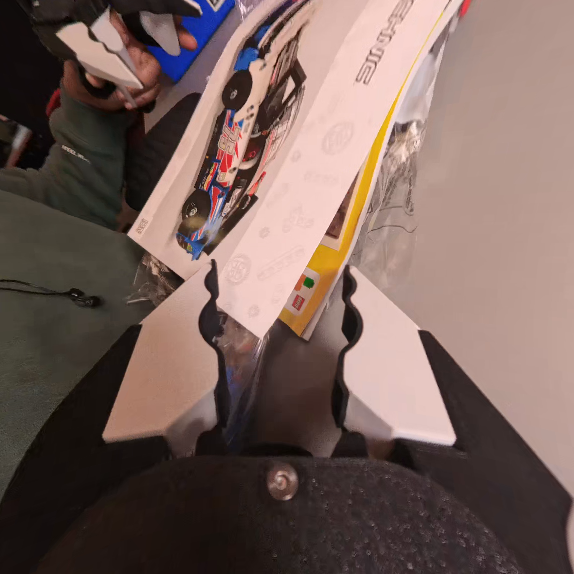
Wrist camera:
Operator: What is the depth value of the point at x=125, y=288? Use centimeters.
Robot: Looks like 29.5 centimetres.
Operator: Okay, the point at x=9, y=117 versus the point at x=27, y=267: which one's closer to the camera?
Robot: It looks like the point at x=27, y=267 is nearer.
Operator: Need depth of the point at x=526, y=220 from the camera. Use centimeters.
Robot: Depth: 13.5 centimetres.
Operator: Check which of the point at x=380, y=143 and the point at x=21, y=218 is farther from the camera.
Robot: The more distant is the point at x=21, y=218.
